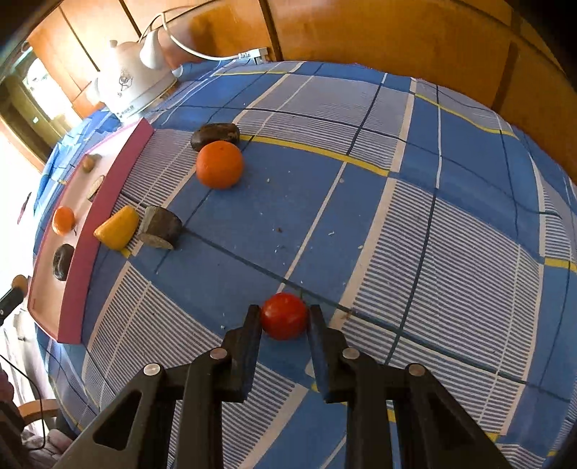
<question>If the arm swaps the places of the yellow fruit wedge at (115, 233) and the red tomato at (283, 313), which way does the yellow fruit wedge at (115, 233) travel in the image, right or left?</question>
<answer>right</answer>
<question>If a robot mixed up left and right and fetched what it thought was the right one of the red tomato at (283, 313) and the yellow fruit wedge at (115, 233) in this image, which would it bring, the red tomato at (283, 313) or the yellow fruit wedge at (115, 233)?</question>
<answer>the yellow fruit wedge</answer>
